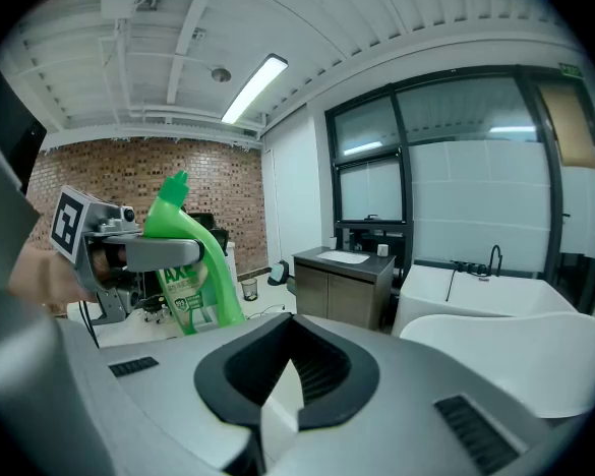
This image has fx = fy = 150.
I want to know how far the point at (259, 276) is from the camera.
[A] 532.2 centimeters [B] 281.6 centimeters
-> B
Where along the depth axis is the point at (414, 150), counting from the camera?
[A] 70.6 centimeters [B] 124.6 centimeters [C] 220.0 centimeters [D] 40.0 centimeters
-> B
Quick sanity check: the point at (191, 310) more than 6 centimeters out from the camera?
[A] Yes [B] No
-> A
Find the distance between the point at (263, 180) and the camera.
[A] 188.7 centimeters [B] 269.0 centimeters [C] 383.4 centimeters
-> B
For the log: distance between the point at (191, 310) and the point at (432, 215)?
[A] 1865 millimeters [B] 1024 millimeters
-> A
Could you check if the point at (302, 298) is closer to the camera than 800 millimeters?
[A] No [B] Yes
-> A
